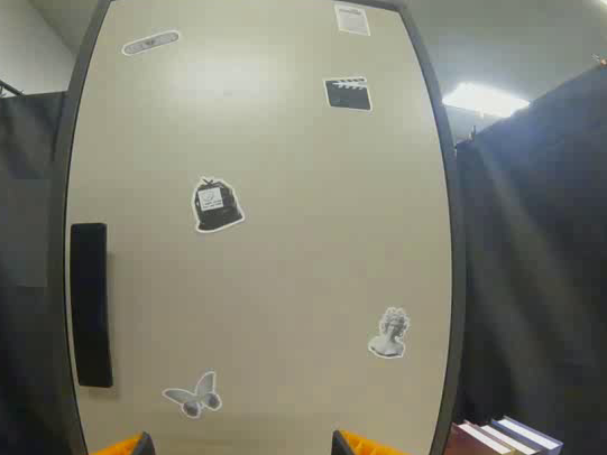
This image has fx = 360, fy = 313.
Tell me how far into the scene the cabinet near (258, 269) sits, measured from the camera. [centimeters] 28.5 centimeters from the camera.
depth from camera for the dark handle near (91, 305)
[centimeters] Roughly 24.6 centimeters from the viewpoint.
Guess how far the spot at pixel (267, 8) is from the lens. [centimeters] 32.7 centimeters, roughly.
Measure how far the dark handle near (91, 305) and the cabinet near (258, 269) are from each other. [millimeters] 141 millimeters
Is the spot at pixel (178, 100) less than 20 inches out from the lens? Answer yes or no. Yes
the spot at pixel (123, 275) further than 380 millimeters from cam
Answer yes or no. No
